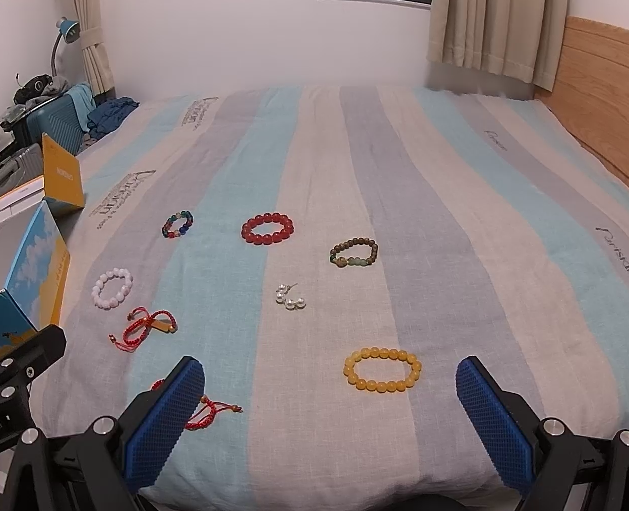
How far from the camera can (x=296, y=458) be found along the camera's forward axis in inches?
8.74

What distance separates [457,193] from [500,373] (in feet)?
1.23

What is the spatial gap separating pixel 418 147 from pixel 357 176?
0.26 m

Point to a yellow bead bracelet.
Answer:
[382,368]

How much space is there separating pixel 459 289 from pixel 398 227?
0.456ft

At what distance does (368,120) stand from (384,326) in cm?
75.0

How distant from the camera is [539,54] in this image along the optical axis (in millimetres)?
905

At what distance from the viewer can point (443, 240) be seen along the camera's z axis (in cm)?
43.0

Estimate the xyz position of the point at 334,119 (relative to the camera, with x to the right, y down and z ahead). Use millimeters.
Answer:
(57, -417, 886)

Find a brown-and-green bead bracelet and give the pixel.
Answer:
[354,253]

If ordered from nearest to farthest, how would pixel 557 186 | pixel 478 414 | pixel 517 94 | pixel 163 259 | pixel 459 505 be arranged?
pixel 478 414 → pixel 459 505 → pixel 163 259 → pixel 557 186 → pixel 517 94

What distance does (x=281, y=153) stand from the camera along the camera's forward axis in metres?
0.70

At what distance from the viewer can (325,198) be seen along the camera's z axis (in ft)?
1.73

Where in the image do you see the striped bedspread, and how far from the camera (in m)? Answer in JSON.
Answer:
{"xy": [501, 259], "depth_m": 0.397}

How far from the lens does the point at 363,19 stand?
0.99 metres

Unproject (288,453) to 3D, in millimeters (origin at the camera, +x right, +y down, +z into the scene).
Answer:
(-25, 168, 226)

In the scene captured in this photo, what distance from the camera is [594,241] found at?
41.9cm

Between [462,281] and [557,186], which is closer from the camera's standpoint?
[462,281]

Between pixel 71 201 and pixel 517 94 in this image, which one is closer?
pixel 71 201

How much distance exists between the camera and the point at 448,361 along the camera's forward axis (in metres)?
0.28
